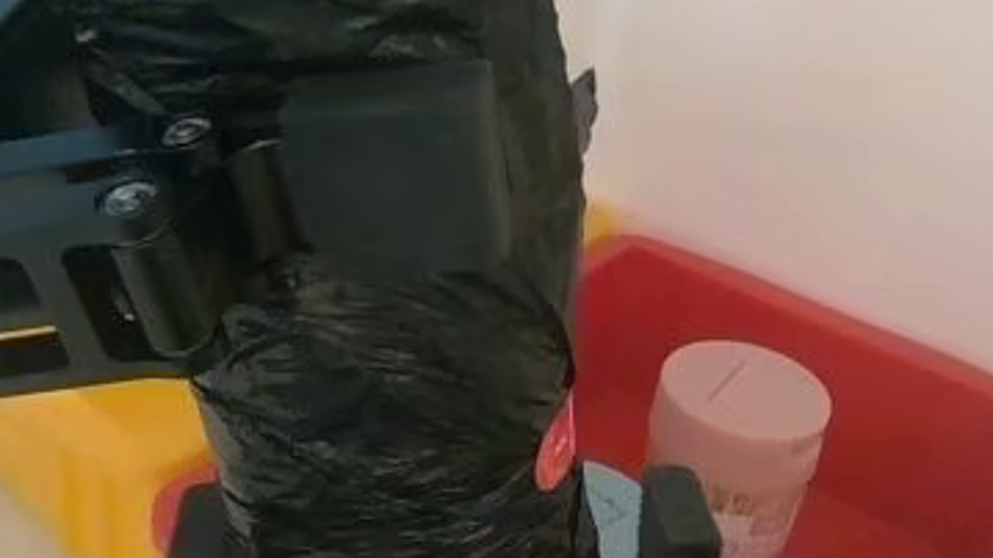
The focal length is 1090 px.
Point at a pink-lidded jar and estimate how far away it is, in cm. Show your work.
Location: (739, 412)
Endpoints: (651, 430), (810, 474)
Size in pixels = sqrt((810 - 651)^2 + (474 - 430)^2) = 165 px
Real size ≈ 4.6 cm
Depth = focal length * real size / size in pixels = 1090 * 4.6 / 165 = 30.4 cm
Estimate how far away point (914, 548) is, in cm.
37.2
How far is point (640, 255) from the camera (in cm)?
41.7
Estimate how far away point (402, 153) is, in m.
0.089
